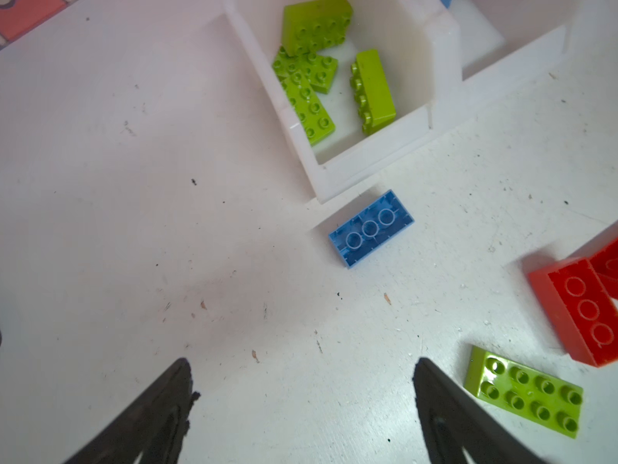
Under 12cm from the camera, the loose blue brick at (370, 228)? No
Please compute the straight-line distance between the loose blue brick at (370, 228) and the spot at (437, 429). Answer in centimeters. Digits only. 15.0
How far is the spot at (511, 96) from where the picture was taken? Answer in centimeters. Digits only. 24.5
Say the depth of the spot at (136, 175). Answer in centimeters. Digits only. 27.0
From the viewpoint of this shot, is the spot at (309, 289) under 55cm away? Yes
Am I right that the spot at (472, 335) is closer to the camera than the spot at (437, 429), or not? No
I need the actual distance from the spot at (136, 175) to the spot at (309, 289), not the on-screen one. Answer in centimeters. Digits only. 21.4
